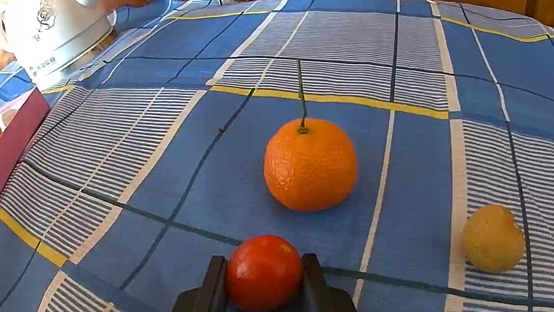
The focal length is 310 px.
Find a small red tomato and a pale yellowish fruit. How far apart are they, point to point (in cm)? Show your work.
Small red tomato: at (264, 270), depth ≈ 10.3 cm
Pale yellowish fruit: at (493, 238), depth ≈ 9.3 cm
Difference across the image ≈ 8.6 cm
Depth difference = 10.3 - 9.3 = 1.0 cm
Distance = √(difference across the image² + depth difference²) = √(8.6² + 1.0²) = 8.7 cm
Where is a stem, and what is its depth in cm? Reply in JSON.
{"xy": [301, 130], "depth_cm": 12.8}
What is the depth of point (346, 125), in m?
0.17
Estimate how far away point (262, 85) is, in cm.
21.4
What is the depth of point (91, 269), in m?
0.14
